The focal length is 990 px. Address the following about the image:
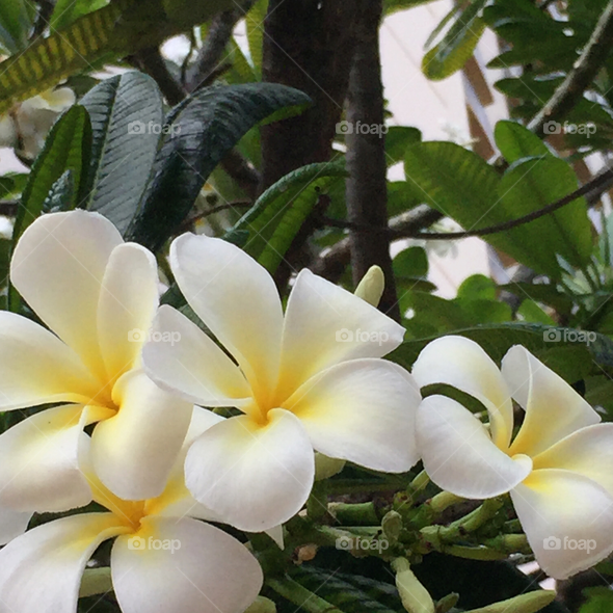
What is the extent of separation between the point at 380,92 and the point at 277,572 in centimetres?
75

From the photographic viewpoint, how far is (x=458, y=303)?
3.91 feet

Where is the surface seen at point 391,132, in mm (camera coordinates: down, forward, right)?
(-222, 1265, 108)

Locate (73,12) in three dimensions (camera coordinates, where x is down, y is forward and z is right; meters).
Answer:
(-0.34, 1.18, -0.27)

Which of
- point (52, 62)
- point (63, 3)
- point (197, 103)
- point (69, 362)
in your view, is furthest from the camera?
point (63, 3)

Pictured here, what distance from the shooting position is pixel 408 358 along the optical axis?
491 mm

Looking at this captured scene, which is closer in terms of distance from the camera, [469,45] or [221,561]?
[221,561]

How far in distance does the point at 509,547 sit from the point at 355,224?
0.54m

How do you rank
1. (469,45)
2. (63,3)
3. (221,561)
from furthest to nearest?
(469,45) > (63,3) > (221,561)

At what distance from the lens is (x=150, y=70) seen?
40.7 inches

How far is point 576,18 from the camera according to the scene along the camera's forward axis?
132 centimetres

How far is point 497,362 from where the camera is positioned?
0.52 meters

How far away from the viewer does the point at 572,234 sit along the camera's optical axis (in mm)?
1005

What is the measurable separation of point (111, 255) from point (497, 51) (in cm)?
280

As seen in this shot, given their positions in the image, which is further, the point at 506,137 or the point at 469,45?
the point at 469,45

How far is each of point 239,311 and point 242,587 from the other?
94mm

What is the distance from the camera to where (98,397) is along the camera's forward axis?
1.17 feet

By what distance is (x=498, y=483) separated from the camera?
315 mm

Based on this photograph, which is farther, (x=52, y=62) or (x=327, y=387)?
(x=52, y=62)

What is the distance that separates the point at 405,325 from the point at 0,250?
0.40 m

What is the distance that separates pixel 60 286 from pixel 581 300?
2.36ft

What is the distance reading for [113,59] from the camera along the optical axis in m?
1.01

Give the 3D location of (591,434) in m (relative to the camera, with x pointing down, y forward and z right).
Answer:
(0.05, 0.35, 0.10)
